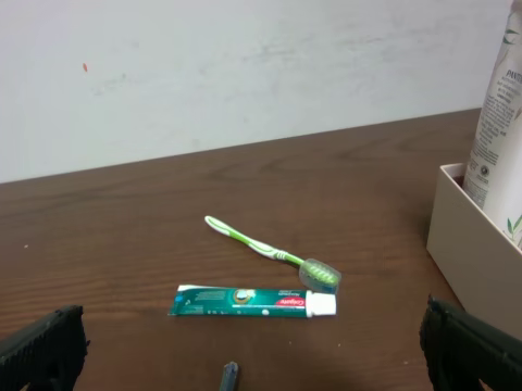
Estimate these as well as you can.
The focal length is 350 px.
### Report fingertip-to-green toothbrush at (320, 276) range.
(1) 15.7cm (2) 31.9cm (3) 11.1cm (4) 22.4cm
(4)

